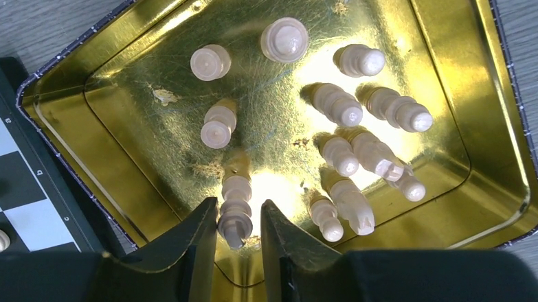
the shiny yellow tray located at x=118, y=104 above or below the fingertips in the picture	Above.
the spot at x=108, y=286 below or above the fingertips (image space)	Below.
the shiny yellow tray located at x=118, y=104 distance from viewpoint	0.165 meters.
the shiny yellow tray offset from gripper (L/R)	Left 0.066 meters.
